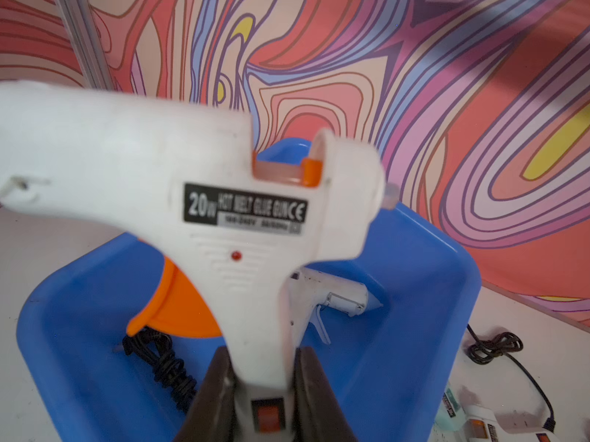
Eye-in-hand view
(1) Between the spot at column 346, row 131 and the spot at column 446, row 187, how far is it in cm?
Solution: roughly 18.2 cm
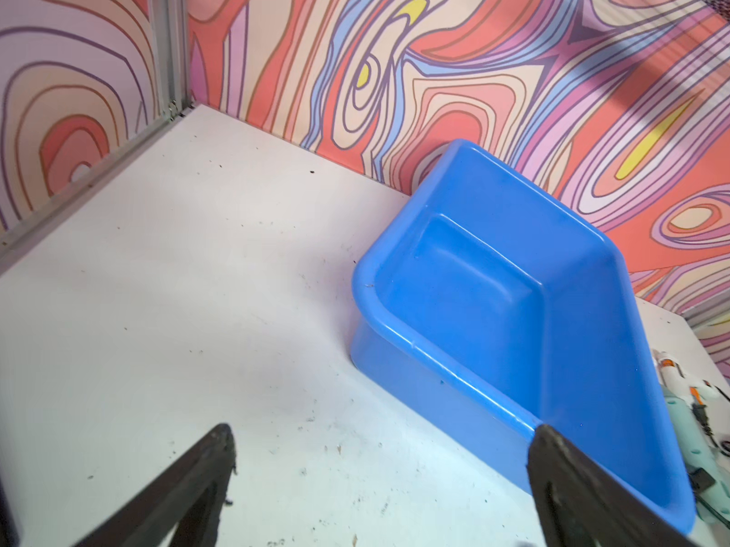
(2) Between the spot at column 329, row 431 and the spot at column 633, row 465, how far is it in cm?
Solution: roughly 26.0 cm
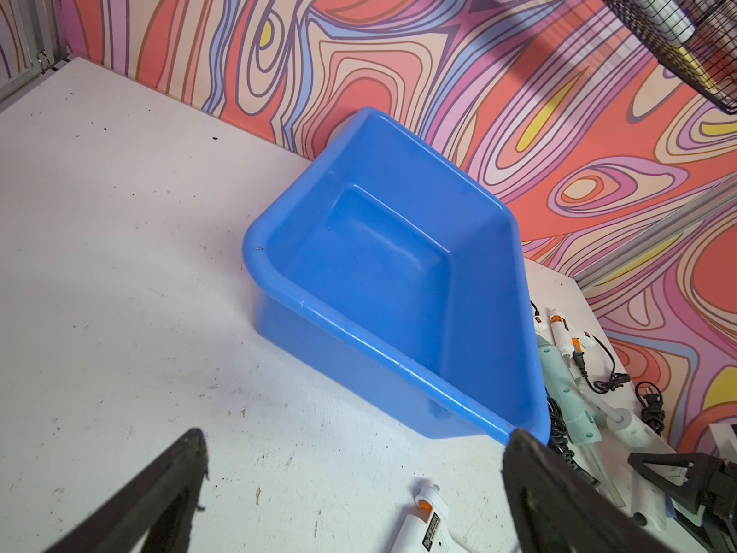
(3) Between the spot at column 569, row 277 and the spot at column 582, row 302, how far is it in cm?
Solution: roughly 7.8 cm
